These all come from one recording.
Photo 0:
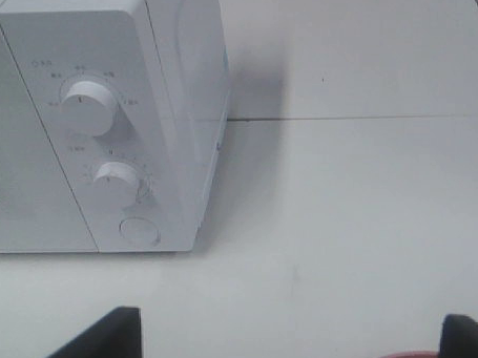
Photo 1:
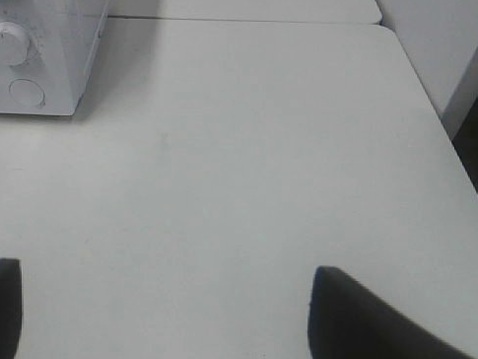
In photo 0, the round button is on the left.
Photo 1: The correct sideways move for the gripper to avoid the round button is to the right.
